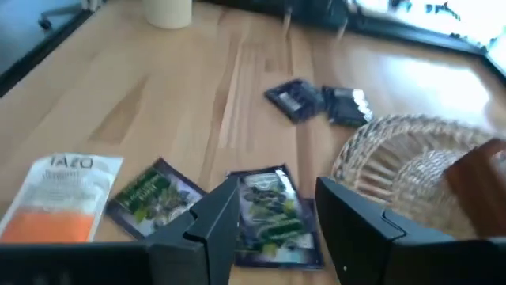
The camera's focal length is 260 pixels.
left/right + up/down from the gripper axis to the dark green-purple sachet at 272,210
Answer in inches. right: 0.1; down: 3.2
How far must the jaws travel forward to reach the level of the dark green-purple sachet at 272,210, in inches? 3.9
